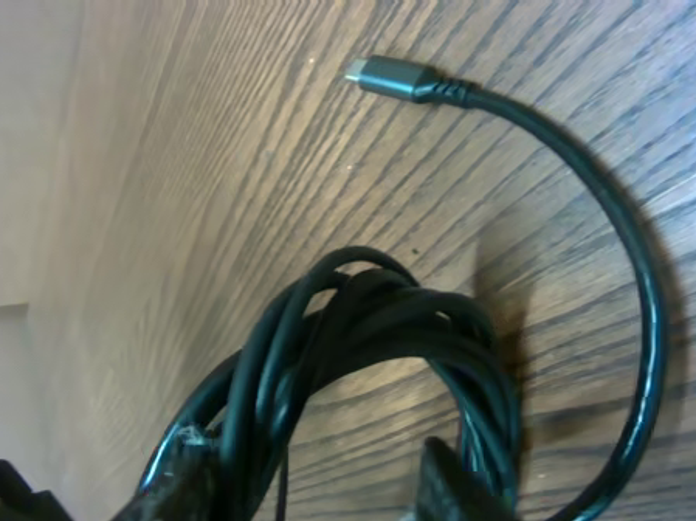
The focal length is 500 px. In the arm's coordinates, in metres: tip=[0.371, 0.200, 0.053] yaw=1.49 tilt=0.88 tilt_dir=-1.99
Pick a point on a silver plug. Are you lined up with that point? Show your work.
Silver plug: pixel (383, 75)
Spot straight below the gripper: (472, 397)
Error right in the picture ≈ -0.044 m
Error up in the picture ≈ 0.085 m
Picture right, in the arm's axes = (cos(yaw), sin(yaw)) = (cos(1.49), sin(1.49)) = (0.081, 0.997)
Picture up, in the arm's axes = (-sin(yaw), cos(yaw)) = (-0.997, 0.081)
Move = error right × picture right + error up × picture up = -0.044 × (0.081, 0.997) + 0.085 × (-0.997, 0.081) = (-0.088, -0.037) m
Target = tip + move = (0.371, 0.200) + (-0.088, -0.037) = (0.283, 0.163) m
Length of the move = √((-0.088)² + (-0.037)²) = 0.095 m
Lined up (within 0.02 m)? 0.095 ≥ 0.02, so no
